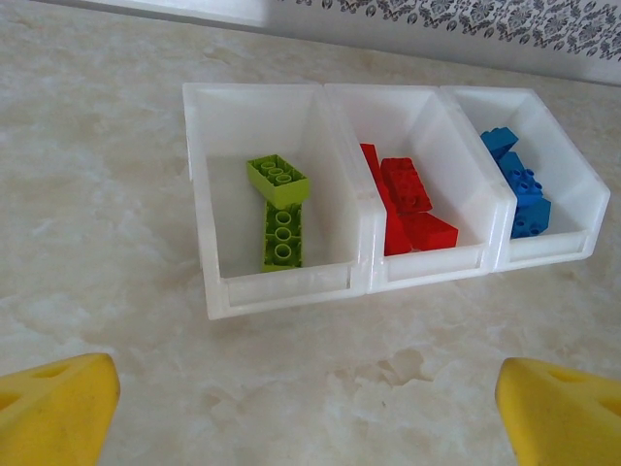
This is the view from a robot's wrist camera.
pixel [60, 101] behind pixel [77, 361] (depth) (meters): 0.29
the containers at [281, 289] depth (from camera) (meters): 0.27
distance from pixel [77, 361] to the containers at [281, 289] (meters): 0.19
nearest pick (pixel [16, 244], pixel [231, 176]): pixel [16, 244]
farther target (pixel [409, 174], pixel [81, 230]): pixel [409, 174]
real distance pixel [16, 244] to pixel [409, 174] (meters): 0.35
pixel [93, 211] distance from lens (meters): 0.32
